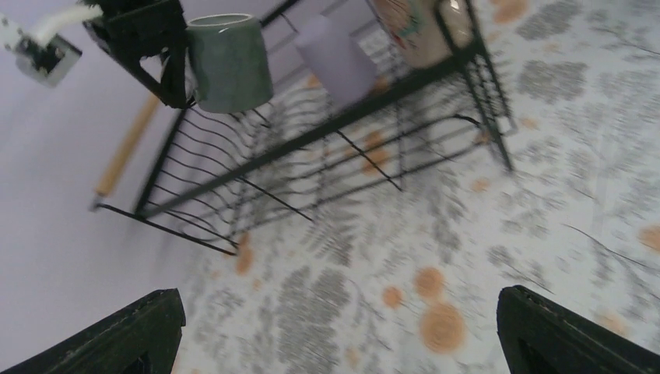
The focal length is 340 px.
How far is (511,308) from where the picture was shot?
0.087 meters

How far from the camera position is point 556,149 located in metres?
0.296

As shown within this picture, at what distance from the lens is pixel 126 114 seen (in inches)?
23.11

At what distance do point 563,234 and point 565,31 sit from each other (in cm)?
23.1

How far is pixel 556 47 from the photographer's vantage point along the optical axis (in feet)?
1.144

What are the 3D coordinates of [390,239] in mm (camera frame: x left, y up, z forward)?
(-62, -56, 356)

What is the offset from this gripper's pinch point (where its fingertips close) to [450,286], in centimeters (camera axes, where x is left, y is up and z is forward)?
(-10.2, -5.3, 19.8)

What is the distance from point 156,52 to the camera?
311mm

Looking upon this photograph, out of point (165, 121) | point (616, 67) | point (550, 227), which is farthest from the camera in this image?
point (165, 121)

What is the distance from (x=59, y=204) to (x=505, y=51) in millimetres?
610

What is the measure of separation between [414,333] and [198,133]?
23.91 inches

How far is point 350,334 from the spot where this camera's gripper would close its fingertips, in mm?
259

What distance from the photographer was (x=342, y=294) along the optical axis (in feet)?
1.175

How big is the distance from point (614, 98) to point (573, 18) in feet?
0.405

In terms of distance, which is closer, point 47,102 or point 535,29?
point 535,29

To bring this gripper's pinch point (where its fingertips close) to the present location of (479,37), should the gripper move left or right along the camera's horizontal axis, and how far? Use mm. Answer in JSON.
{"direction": "right", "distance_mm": 93}

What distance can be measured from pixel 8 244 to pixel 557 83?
0.641 meters

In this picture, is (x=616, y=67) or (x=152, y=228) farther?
(x=152, y=228)

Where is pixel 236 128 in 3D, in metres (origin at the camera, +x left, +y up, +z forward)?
(0.214, 0.128, 0.759)

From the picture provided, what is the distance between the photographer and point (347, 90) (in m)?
0.472

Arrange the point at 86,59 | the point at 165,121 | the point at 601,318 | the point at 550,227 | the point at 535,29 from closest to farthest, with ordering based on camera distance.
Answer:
the point at 601,318 → the point at 550,227 → the point at 535,29 → the point at 86,59 → the point at 165,121

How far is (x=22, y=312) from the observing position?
0.395 metres

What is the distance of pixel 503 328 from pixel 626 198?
0.762ft

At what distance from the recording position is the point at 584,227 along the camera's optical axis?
0.253 meters

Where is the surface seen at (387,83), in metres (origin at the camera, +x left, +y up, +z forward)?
(-0.083, 0.150, 0.494)

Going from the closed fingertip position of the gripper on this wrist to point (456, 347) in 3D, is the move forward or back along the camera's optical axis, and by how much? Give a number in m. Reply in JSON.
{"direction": "forward", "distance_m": 0.170}
